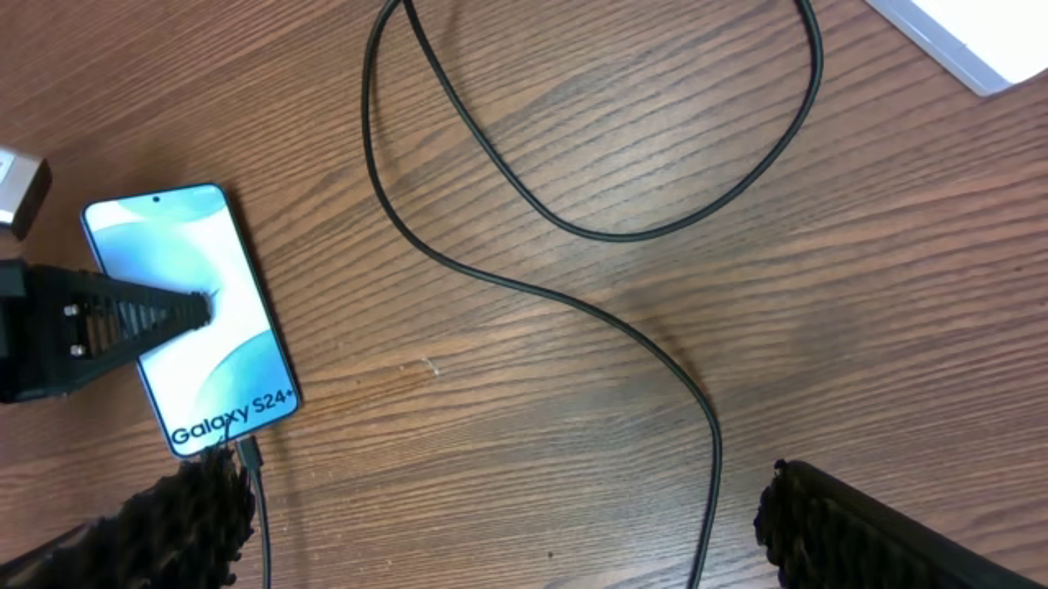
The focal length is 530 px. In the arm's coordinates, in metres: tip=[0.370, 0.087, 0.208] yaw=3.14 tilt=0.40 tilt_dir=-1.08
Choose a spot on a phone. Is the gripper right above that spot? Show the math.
Phone: pixel (166, 239)
Where the gripper would land: (595, 324)
Offset right in the image ~ -0.265 m
Offset up in the image ~ 0.049 m
Image right, in the arm's axes = (cos(yaw), sin(yaw)) = (cos(3.14), sin(3.14)) = (-1.000, 0.002)
Image up, in the arm's axes = (-sin(yaw), cos(yaw)) = (-0.002, -1.000)
Move = offset right * image right + offset up * image up = -0.265 * (-1.000, 0.002) + 0.049 * (-0.002, -1.000) = (0.265, -0.050) m
New position = tip + move = (0.370, 0.087) + (0.265, -0.050) = (0.635, 0.037) m
Length of the move = sqrt(0.265**2 + (-0.050)**2) = 0.270 m
Lined up (within 0.02 m)? 0.270 >= 0.02, so no
